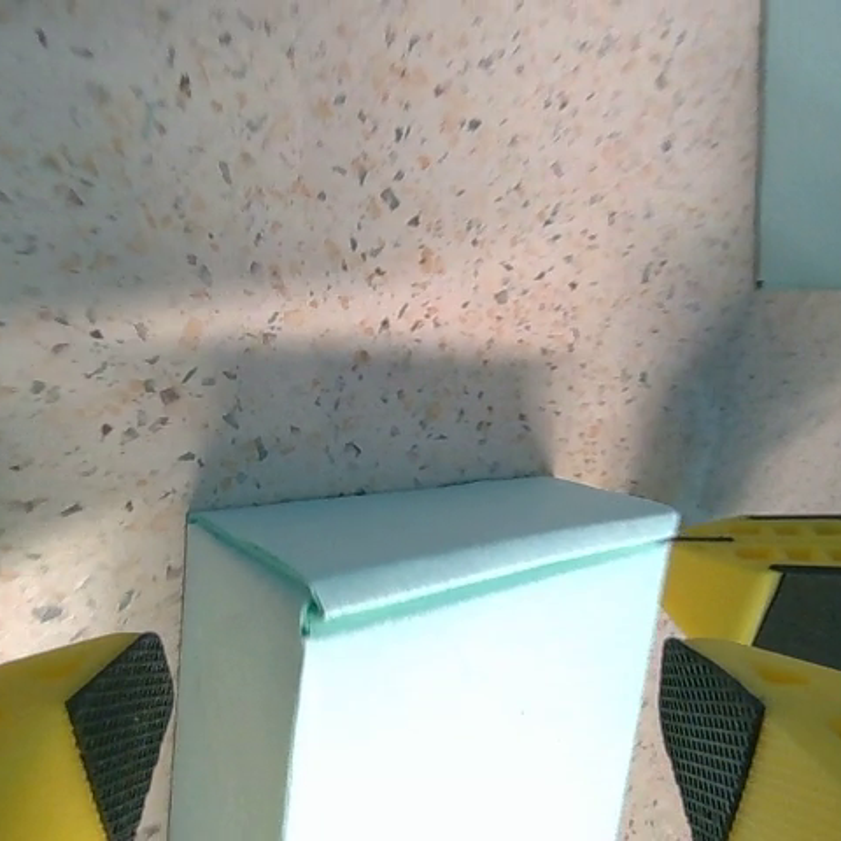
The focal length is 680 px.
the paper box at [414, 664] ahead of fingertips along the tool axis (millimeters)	12
